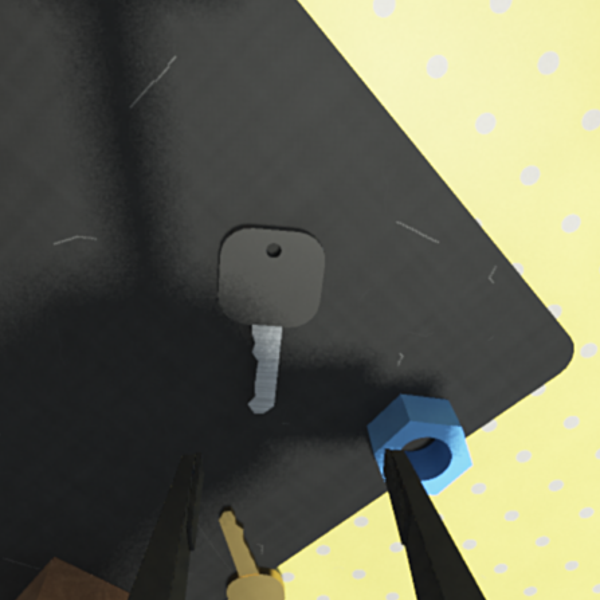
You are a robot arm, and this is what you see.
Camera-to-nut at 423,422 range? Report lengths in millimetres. 163
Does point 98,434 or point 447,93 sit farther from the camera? point 98,434
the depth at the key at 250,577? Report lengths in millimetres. 200
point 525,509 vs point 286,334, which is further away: point 525,509
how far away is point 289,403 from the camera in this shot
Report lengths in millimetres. 174
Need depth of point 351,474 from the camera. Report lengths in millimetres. 187
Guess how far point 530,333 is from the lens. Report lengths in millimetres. 168
